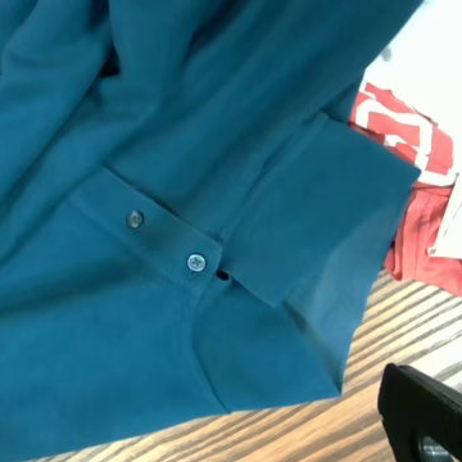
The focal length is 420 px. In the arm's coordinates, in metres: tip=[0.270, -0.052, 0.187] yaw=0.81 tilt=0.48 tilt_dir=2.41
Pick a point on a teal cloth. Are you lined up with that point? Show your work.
Teal cloth: at (157, 108)
Going straight down, the gripper lands at: (193, 296)
Error right in the image ≈ -0.024 m
Error up in the image ≈ 0.121 m
Image right, in the arm's axes = (cos(yaw), sin(yaw)) = (cos(0.81), sin(0.81)) = (0.689, 0.724)
Image up, in the arm's axes = (-sin(yaw), cos(yaw)) = (-0.724, 0.689)
Move = error right * image right + error up * image up = -0.024 * (0.689, 0.724) + 0.121 * (-0.724, 0.689) = (-0.104, 0.066) m
Goal = tip + move = (0.270, -0.052) + (-0.104, 0.066) = (0.166, 0.014) m
Distance to move = sqrt((-0.104)^2 + 0.066^2) = 0.123 m
Lined up (within 0.02 m)? 0.123 >= 0.02, so no
